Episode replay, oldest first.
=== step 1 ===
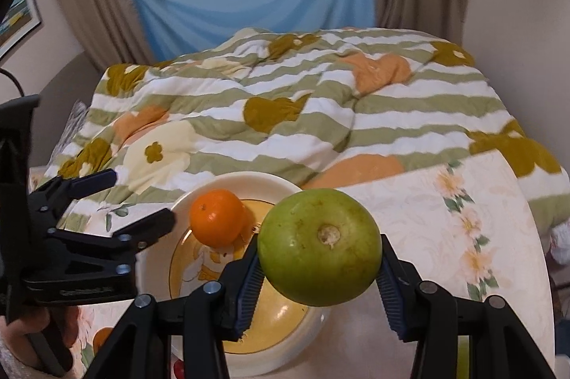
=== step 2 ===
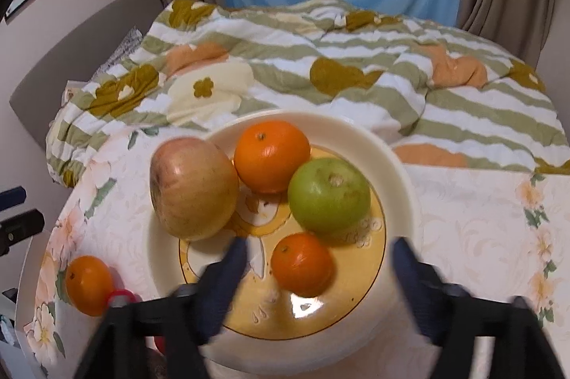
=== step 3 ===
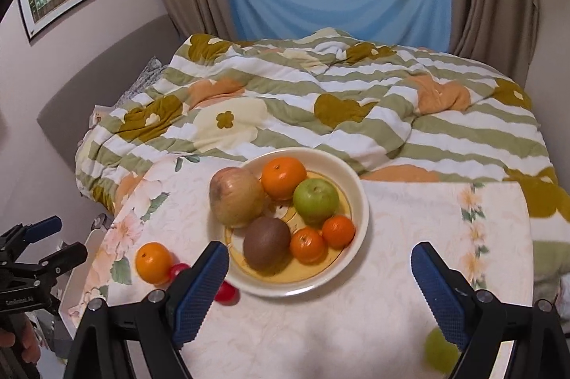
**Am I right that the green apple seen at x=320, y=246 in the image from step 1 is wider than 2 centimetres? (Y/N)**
Y

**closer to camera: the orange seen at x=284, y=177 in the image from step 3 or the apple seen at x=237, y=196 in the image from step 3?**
apple

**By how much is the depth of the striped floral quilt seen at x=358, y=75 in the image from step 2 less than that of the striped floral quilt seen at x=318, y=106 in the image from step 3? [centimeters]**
15.2

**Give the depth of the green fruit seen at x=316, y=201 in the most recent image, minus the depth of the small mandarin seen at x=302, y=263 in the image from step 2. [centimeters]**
12.8

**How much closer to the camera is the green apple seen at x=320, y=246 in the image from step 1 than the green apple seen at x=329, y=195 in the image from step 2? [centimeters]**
5.4

